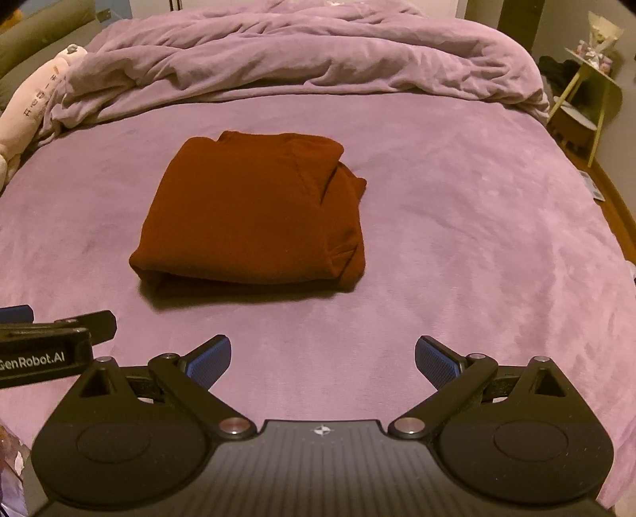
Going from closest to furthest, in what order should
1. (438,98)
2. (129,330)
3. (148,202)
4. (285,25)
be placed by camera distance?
(129,330) → (148,202) → (438,98) → (285,25)

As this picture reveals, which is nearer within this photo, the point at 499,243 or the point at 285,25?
the point at 499,243

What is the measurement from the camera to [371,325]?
0.266m

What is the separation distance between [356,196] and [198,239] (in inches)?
7.55

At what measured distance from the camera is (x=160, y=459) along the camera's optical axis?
0.134ft

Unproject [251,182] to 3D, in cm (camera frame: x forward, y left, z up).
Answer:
(30.0, 7.6, 9.2)

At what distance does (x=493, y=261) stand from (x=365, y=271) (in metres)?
0.155

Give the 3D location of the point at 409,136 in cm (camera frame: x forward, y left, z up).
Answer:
(44.8, -14.5, 22.2)

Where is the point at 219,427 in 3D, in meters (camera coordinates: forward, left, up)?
(0.055, 0.022, -0.034)

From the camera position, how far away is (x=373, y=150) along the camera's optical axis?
0.423 m

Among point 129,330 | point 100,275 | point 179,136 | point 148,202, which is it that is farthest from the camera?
point 179,136

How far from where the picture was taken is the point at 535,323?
0.845 feet

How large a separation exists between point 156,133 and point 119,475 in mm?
611

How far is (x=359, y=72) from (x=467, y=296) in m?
0.516

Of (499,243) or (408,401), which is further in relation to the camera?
(499,243)

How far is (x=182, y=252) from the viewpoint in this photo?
0.248 meters

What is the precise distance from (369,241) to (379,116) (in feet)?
1.000

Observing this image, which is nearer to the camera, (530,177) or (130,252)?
(130,252)

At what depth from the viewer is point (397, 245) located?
32.0cm

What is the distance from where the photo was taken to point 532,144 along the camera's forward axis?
1.544 ft

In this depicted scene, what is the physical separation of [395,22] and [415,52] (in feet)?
0.551

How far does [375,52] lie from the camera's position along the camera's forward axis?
0.509 meters

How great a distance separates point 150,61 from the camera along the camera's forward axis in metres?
0.499
